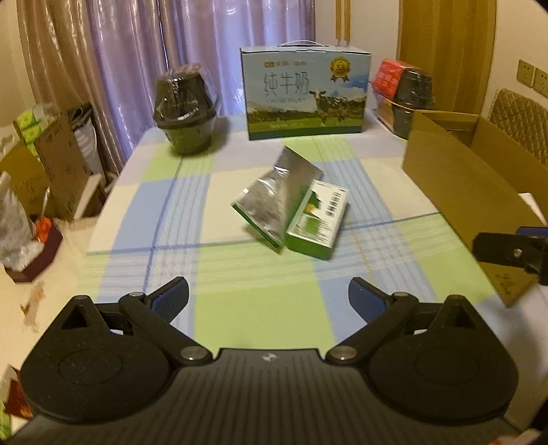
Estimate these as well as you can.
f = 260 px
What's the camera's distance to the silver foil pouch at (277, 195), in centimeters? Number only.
34.0

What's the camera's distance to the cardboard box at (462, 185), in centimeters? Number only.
29.8

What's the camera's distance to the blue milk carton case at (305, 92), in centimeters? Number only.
48.4

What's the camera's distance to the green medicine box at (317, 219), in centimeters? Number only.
32.8

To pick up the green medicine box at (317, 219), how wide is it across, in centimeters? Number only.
6.1

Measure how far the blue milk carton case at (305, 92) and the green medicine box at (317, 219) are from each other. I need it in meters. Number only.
0.305

